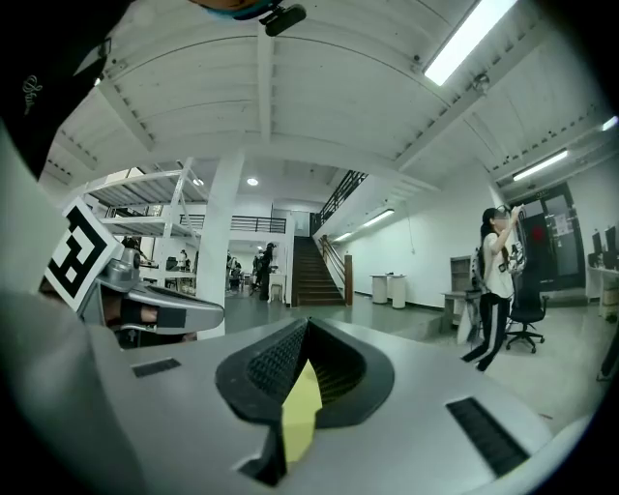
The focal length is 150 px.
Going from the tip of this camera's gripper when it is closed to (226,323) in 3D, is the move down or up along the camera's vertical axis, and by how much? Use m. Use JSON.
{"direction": "down", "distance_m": 1.183}

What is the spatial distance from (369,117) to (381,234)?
3368 millimetres

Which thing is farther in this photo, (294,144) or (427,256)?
(427,256)

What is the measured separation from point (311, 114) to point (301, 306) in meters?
3.604

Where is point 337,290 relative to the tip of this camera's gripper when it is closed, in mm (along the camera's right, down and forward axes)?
(841, 1202, 3911)

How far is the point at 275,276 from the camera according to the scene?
3818mm

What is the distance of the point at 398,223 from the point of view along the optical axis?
3.465 m

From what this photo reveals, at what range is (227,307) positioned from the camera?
285.8 cm

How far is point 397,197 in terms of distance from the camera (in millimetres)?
3135

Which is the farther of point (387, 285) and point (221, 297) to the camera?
point (387, 285)

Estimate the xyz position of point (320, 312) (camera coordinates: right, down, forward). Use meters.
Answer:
(0.269, 1.381, 2.881)

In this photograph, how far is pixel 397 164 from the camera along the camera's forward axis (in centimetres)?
197.8

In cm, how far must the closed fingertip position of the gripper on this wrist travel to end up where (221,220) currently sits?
168.6

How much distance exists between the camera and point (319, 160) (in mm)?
1913

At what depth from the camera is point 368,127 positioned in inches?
59.52

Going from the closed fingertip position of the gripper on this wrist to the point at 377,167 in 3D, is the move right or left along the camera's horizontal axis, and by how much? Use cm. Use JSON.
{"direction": "right", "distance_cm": 109.1}

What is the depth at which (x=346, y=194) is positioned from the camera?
4.297m

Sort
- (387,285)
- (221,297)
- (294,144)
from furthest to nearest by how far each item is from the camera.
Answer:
(387,285) > (294,144) > (221,297)

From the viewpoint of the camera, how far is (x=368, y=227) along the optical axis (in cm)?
481.1

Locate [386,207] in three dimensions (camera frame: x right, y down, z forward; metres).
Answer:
(2.154, -1.071, 3.656)

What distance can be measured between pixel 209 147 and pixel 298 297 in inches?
134.84

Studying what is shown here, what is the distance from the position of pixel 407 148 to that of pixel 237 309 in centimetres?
426.7

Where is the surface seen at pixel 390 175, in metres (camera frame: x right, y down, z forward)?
(1.379, -1.187, 2.116)

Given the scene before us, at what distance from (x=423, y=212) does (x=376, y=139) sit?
6.692 feet

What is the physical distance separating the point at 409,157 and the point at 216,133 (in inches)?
111.77

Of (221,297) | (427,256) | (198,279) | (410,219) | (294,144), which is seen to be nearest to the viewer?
(198,279)

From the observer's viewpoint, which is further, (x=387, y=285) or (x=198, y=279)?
(x=387, y=285)
